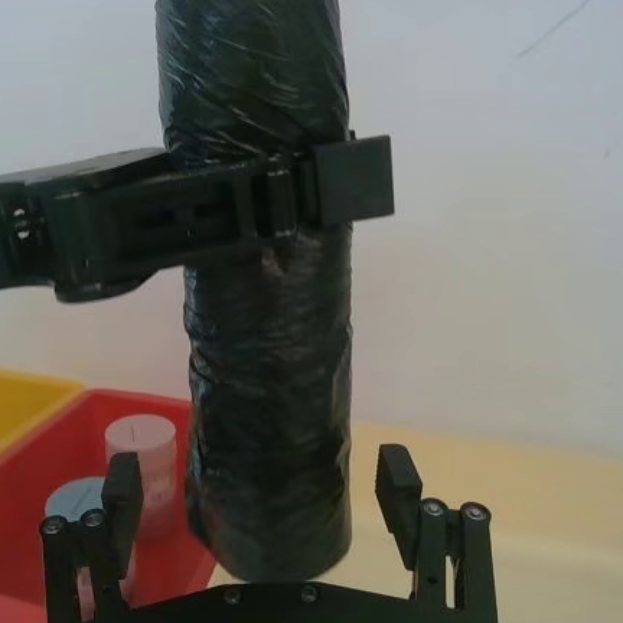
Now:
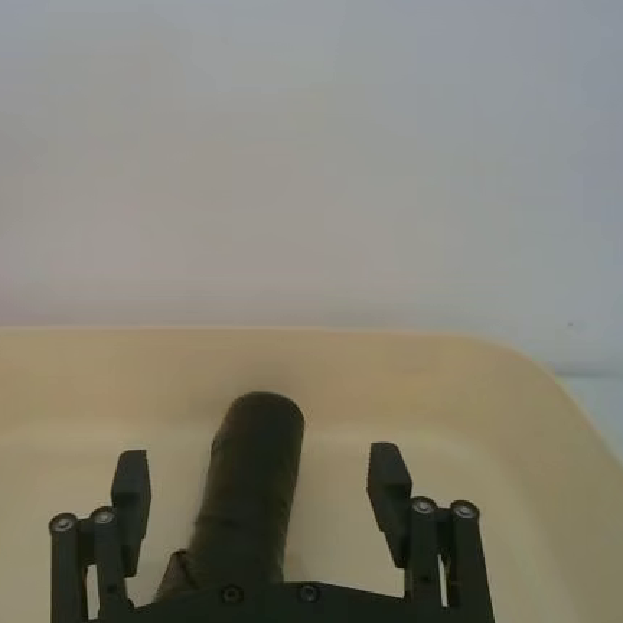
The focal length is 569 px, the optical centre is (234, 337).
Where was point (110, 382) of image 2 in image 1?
hidden
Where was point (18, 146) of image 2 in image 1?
[368, 283]
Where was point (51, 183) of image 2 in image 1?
[384, 312]
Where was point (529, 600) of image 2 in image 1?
out of view
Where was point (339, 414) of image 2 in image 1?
[614, 540]
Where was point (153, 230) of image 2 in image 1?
[455, 358]
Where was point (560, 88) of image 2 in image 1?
out of view
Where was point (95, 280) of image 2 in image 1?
[395, 391]
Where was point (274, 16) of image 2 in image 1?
[595, 215]
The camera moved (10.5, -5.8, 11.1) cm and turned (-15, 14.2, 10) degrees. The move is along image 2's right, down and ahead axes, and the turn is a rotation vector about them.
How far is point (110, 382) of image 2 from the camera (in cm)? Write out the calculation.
Same point in image 1: hidden, so can't triangulate
Estimated depth ≈ 34.6 cm
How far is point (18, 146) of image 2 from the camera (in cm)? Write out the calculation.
Same point in image 1: (368, 283)
Lens distortion: small
With the camera's turn undone = (368, 283) rotated by (15, -14.2, -10) degrees = (203, 117)
Disparity in x = 203 − 18 = 185 px
Pixels from centre = 203 − 234 = -31 px
Depth = (focal length × move right − pixels from centre × move ahead) ÷ disparity = (569 × 10.5 − (-31) × 11.1) ÷ 185 = (5974.5 − (-344.1)) ÷ 185 = 6318.6 ÷ 185 = 34.2 cm
